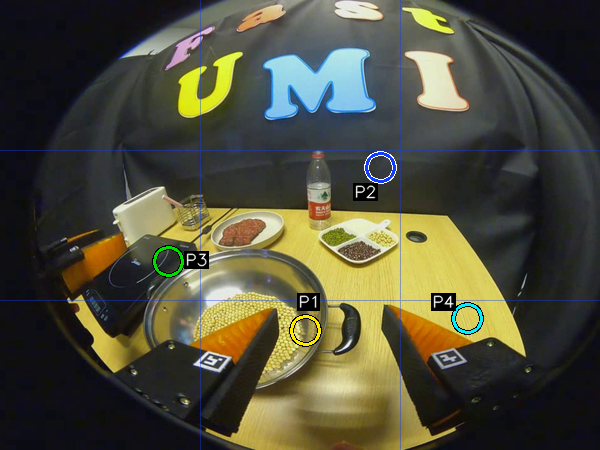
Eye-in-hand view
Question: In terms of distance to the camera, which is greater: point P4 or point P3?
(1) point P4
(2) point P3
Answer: 2

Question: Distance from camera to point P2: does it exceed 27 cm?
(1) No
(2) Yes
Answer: 2

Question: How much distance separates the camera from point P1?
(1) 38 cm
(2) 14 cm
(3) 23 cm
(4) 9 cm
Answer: 3

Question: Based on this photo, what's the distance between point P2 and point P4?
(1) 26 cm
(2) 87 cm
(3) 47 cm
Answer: 3

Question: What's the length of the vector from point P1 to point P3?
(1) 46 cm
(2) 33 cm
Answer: 2

